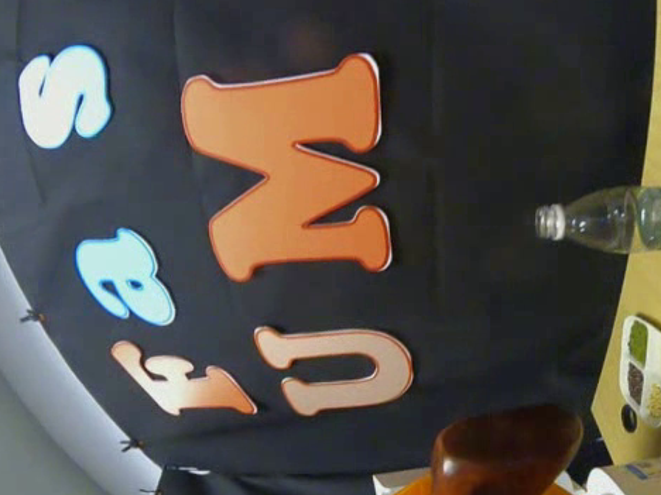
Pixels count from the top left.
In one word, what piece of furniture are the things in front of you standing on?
Table

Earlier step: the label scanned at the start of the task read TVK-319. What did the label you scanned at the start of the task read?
The label read TVK-319.

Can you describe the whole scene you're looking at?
The view is turned sideways, with a black backdrop carrying large orange, pale orange and light blue letters. Along the right side is a yellowish tabletop with a clear bottle and a small white divided dish holding green, dark and yellow contents. A glossy dark brown object is close to the camera at the bottom.

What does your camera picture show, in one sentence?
It shows a sideways view of a yellowish table with a clear bottle and a small divided dish, in front of a black backdrop decorated with big colourful letters.

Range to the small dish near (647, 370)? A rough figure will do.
52 cm.

